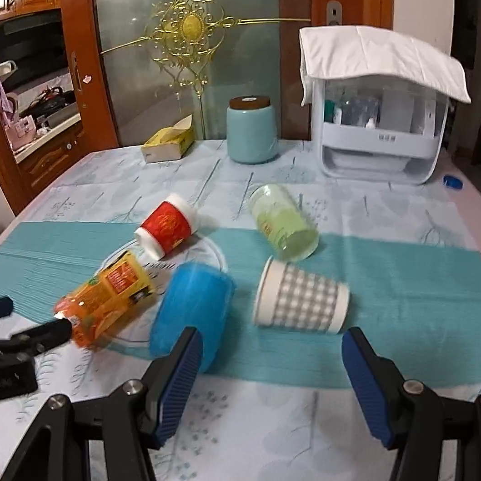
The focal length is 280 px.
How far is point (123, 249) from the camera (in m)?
0.390
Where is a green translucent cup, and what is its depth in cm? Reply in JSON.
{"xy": [285, 223], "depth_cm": 33.6}
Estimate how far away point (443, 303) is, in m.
0.304
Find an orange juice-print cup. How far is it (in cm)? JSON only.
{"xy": [107, 298], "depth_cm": 26.5}
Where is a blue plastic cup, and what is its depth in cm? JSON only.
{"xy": [194, 310], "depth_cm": 24.9}
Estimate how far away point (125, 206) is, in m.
0.478
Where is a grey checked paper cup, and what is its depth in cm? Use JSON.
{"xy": [301, 296], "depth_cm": 25.5}
